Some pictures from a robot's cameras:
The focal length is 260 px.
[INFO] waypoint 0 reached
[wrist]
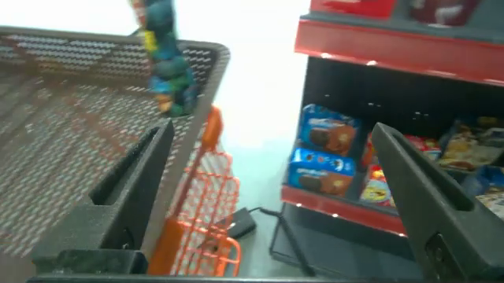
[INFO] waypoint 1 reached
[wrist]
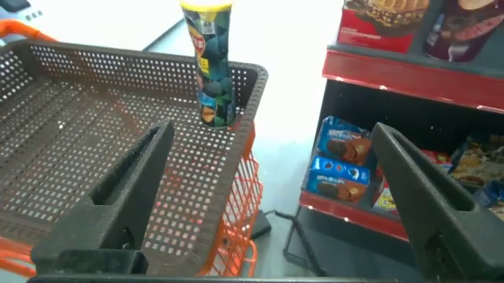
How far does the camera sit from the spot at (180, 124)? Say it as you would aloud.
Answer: four hundred sixty-one millimetres
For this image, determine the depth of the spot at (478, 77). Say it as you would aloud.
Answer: three hundred twenty-two millimetres
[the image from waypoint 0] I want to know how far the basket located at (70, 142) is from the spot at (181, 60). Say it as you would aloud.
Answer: two hundred three millimetres
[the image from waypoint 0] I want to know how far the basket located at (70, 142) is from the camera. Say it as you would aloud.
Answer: three hundred sixty-seven millimetres
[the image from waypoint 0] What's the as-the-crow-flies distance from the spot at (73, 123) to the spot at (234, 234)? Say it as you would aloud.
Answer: seven hundred fifty millimetres
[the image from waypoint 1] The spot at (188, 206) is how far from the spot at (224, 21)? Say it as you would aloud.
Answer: two hundred fifty-four millimetres
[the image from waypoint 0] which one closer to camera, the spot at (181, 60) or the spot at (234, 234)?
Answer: the spot at (181, 60)
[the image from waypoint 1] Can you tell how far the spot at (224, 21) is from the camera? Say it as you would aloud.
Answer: three hundred twenty millimetres
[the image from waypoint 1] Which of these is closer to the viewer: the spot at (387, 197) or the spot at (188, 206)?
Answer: the spot at (188, 206)
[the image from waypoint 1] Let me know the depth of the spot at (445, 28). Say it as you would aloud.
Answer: three hundred twenty millimetres
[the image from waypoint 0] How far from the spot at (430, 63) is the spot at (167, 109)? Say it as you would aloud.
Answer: three hundred thirty-six millimetres
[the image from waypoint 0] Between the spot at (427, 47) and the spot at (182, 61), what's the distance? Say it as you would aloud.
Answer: two hundred ninety millimetres
